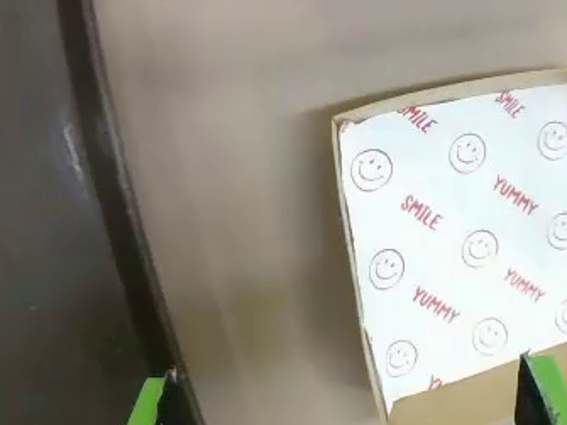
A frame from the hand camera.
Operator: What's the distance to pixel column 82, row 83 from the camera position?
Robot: roughly 229 millimetres
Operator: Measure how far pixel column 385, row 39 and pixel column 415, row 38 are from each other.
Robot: roughly 14 millimetres
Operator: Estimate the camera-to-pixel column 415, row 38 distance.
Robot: roughly 249 millimetres
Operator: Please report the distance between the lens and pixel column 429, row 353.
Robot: roughly 273 millimetres
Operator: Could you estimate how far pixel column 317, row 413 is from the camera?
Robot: roughly 271 millimetres
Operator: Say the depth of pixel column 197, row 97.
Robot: roughly 241 millimetres
